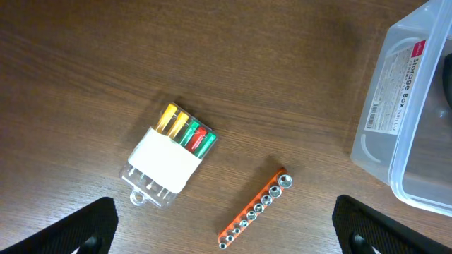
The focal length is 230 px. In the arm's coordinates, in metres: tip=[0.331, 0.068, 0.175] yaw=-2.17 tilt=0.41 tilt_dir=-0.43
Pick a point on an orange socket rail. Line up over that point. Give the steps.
Orange socket rail: at (281, 171)
Where the gripper would land: (237, 147)
Error right in the picture ≈ 0.052 m
Error up in the picture ≈ -0.026 m
Picture right, in the arm's axes = (cos(yaw), sin(yaw)) = (cos(-2.17), sin(-2.17)) = (-0.564, -0.826)
Picture up, in the arm's axes = (-sin(yaw), cos(yaw)) = (0.826, -0.564)
Move = error right × picture right + error up × picture up = 0.052 × (-0.564, -0.826) + (-0.026) × (0.826, -0.564) = (-0.051, -0.028) m
Target = tip + move = (0.331, 0.068) + (-0.051, -0.028) = (0.280, 0.040) m
Length of the move = √((-0.051)² + (-0.028)²) = 0.058 m
Lined up already (within 0.02 m)? 0.058 ≥ 0.02, so no
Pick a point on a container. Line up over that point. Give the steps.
Container: at (402, 144)
Where the gripper would land: (237, 147)
Error right in the picture ≈ 0.129 m
Error up in the picture ≈ 0.018 m
Picture right, in the arm's axes = (cos(yaw), sin(yaw)) = (cos(-2.17), sin(-2.17)) = (-0.564, -0.826)
Picture up, in the arm's axes = (-sin(yaw), cos(yaw)) = (0.826, -0.564)
Move = error right × picture right + error up × picture up = 0.129 × (-0.564, -0.826) + 0.018 × (0.826, -0.564) = (-0.058, -0.117) m
Target = tip + move = (0.331, 0.068) + (-0.058, -0.117) = (0.273, -0.049) m
Length of the move = √((-0.058)² + (-0.117)²) = 0.131 m
Lined up already (within 0.02 m)? 0.131 ≥ 0.02, so no
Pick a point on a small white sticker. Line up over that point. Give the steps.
Small white sticker: at (400, 65)
Where the gripper would land: (237, 147)
Error right in the picture ≈ 0.147 m
Error up in the picture ≈ 0.085 m
Picture right, in the arm's axes = (cos(yaw), sin(yaw)) = (cos(-2.17), sin(-2.17)) = (-0.564, -0.826)
Picture up, in the arm's axes = (-sin(yaw), cos(yaw)) = (0.826, -0.564)
Move = error right × picture right + error up × picture up = 0.147 × (-0.564, -0.826) + 0.085 × (0.826, -0.564) = (-0.013, -0.169) m
Target = tip + move = (0.331, 0.068) + (-0.013, -0.169) = (0.318, -0.101) m
Length of the move = √((-0.013)² + (-0.169)²) = 0.169 m
Lined up already (within 0.02 m)? 0.169 ≥ 0.02, so no
